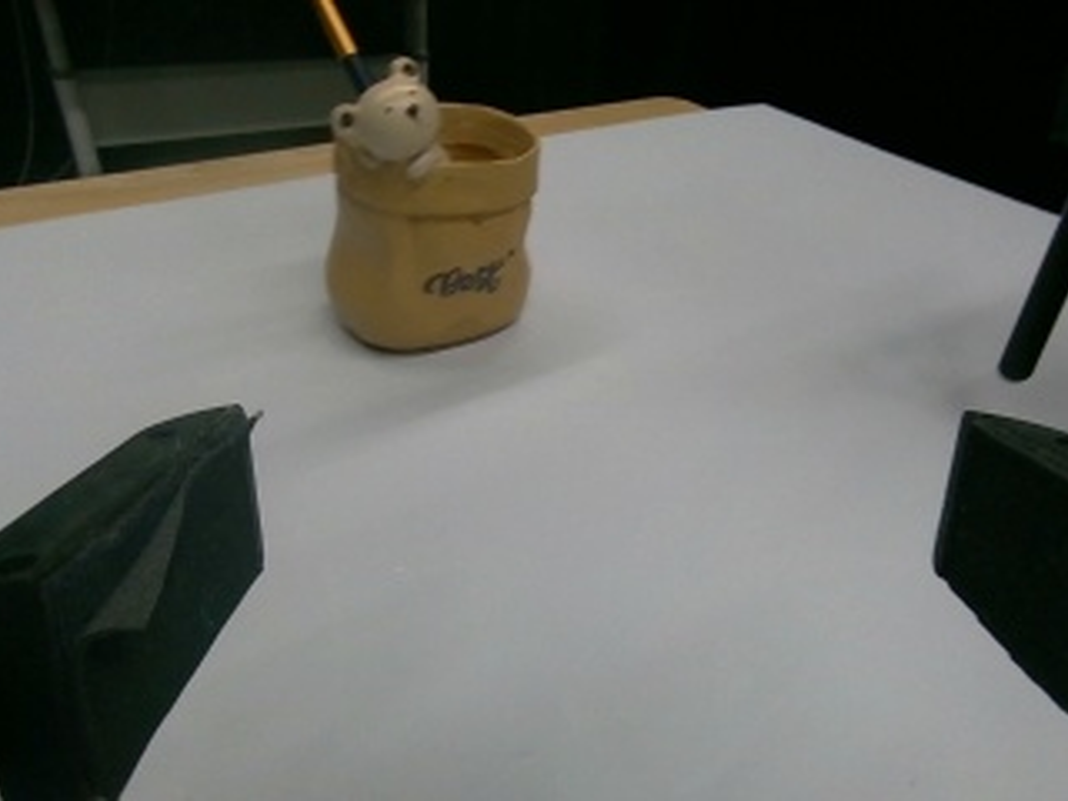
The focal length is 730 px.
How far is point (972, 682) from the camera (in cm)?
19.8
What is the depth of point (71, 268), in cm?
31.7
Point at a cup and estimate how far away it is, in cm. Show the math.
Location: (432, 235)
Edges: (427, 350), (437, 103)
Span in pixels = √((437 − 427)² + (350 − 103)²) = 247 px
True span ≈ 9.2 cm
Depth = focal length × true span / span in pixels = 730 × 9.2 / 247 = 27.2 cm
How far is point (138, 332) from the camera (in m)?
0.285
